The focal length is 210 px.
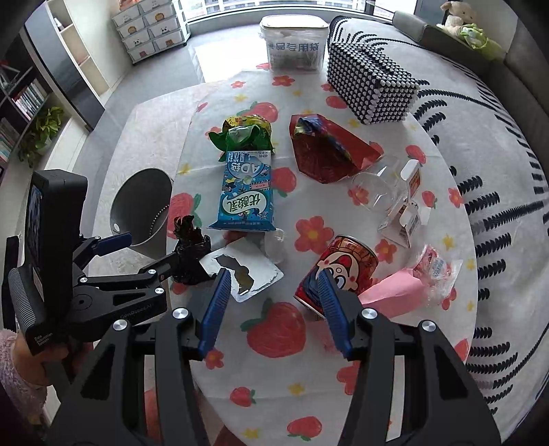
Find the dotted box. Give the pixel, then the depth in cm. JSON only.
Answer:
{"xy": [371, 86], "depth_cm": 28.2}

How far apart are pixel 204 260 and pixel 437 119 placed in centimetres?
59.0

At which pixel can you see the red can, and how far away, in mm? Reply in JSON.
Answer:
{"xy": [338, 271], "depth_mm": 205}

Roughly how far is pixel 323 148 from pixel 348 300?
0.227 metres

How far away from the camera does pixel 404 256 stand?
0.265 meters

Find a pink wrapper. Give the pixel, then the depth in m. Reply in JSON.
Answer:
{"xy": [391, 286], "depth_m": 0.186}

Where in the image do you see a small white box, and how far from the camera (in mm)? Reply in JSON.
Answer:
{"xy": [405, 220], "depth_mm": 245}

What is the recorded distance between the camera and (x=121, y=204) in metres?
0.499

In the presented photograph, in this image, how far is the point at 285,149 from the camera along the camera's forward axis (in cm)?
34.3

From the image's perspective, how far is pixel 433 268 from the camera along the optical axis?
0.210 meters

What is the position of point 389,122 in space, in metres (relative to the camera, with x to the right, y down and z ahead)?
(0.242, -0.205, 0.361)

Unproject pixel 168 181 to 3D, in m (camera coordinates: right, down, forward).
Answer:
(-0.297, -0.111, 0.535)

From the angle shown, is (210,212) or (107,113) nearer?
(210,212)

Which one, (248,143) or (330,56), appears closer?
(248,143)

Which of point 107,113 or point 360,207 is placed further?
point 107,113

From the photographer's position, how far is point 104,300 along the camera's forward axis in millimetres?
97

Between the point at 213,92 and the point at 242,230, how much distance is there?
37.1 centimetres

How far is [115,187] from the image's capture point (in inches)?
32.88

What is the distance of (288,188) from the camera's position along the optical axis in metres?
0.315

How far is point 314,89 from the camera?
406 mm

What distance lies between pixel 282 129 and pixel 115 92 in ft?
6.874
